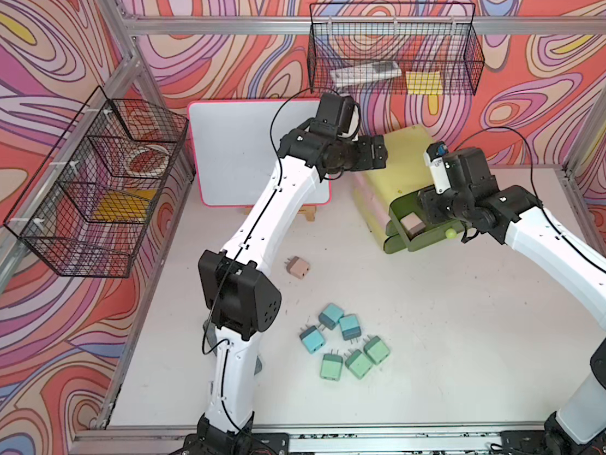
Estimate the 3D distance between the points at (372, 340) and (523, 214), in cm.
46.8
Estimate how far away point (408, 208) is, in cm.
88.1
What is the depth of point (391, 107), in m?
1.11
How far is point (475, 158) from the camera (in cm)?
62.7
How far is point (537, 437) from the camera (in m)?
0.76
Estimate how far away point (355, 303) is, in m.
0.94
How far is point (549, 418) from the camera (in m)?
0.67
